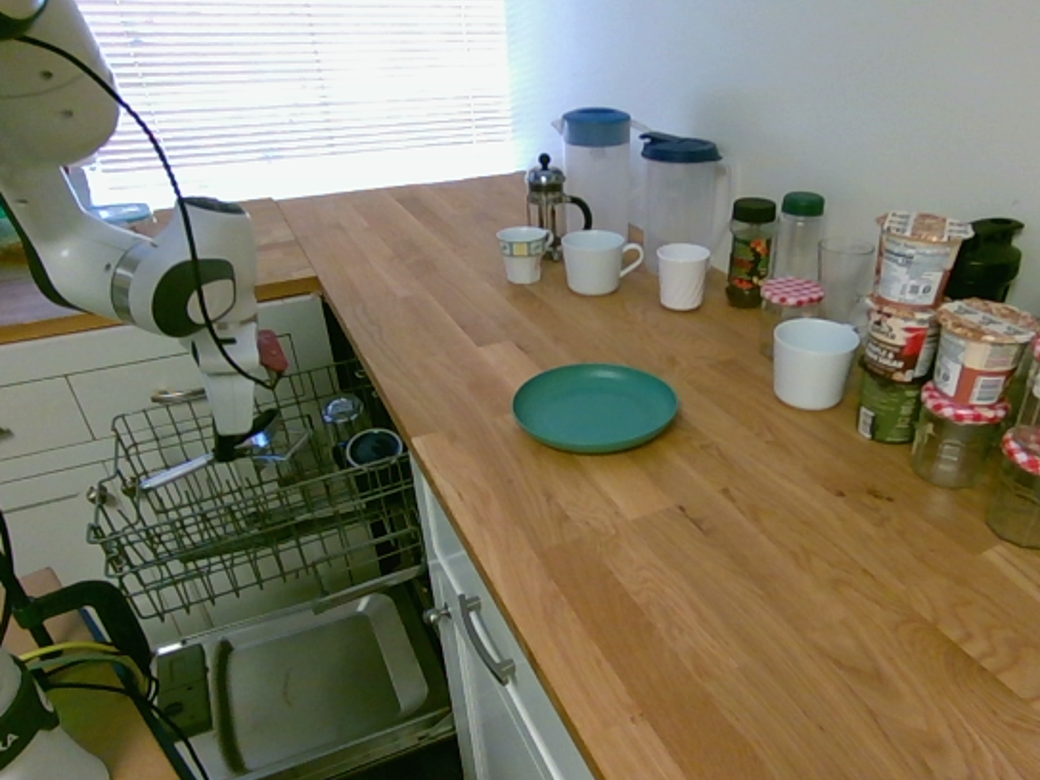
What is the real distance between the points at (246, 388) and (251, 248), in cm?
16.3
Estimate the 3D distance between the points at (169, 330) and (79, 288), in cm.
9.5
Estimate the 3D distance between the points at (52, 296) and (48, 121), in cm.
26.8
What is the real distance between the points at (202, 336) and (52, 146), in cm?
29.4
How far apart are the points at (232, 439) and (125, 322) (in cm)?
24.0
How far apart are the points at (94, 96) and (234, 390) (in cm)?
35.3
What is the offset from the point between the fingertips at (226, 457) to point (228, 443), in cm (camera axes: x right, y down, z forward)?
1.5, -1.8, -2.4
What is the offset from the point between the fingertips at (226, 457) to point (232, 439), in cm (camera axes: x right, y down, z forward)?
2.1, -2.3, -2.5
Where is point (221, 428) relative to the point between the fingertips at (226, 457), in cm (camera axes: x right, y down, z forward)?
6.2, -3.6, -13.2
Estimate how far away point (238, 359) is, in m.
0.865
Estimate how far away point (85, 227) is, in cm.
77.1
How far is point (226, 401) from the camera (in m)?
0.870
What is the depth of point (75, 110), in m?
0.583
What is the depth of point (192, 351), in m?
0.867
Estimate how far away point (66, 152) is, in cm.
60.5
